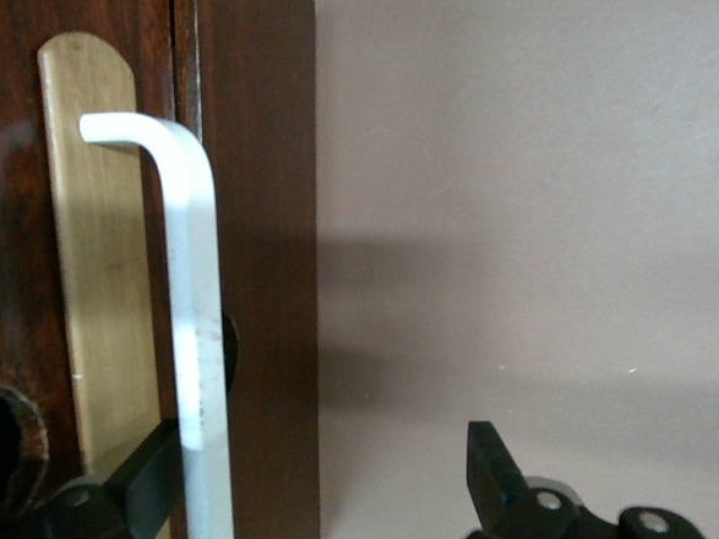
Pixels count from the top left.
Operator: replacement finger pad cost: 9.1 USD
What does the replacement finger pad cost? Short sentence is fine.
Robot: The replacement finger pad costs 9.1 USD.
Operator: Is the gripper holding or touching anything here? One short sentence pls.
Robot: It doesn't look like it's holding anything, though the left finger is close to the white handle and may be touching it.
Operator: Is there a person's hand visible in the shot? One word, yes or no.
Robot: No
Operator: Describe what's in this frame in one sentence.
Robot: A white bent handle on a light wooden strip stands against dark brown wood, with a plain pale surface to the right and black gripper fingers at the bottom.
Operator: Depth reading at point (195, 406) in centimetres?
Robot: Approximately 12.2 cm.
